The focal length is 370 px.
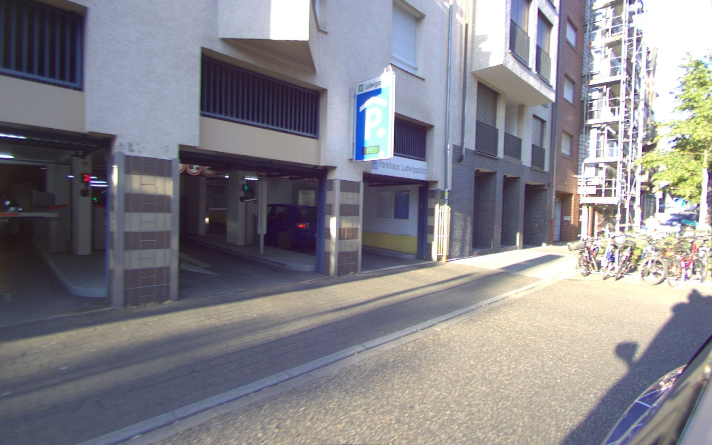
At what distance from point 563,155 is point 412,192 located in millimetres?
11309

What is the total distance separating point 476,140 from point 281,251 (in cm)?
715

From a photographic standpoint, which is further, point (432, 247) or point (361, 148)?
point (432, 247)

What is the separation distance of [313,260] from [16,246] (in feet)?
28.0

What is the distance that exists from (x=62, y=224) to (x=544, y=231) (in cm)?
1830

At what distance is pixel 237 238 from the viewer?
1137 centimetres

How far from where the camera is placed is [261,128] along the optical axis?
21.8 ft

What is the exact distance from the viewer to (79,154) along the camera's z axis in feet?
22.0

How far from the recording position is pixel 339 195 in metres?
7.74

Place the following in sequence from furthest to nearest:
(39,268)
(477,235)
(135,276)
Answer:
(477,235) > (39,268) > (135,276)

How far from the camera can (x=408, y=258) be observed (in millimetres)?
10771

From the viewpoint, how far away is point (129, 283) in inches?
199

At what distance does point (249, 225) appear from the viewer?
38.0ft

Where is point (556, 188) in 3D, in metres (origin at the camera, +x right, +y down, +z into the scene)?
(9.77, -1.37, 17.54)

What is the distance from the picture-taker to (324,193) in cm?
802

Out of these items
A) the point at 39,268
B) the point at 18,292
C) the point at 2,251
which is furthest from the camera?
the point at 2,251

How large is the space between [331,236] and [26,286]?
5.32 m

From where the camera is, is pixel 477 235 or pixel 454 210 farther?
pixel 477 235

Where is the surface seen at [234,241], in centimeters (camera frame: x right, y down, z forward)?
(-362, 69, 1148)

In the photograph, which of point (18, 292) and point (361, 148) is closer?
point (18, 292)

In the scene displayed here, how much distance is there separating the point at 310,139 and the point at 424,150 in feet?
13.6

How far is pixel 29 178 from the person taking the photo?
20.4 metres

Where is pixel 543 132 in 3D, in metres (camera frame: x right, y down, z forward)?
(8.79, -3.74, 16.81)
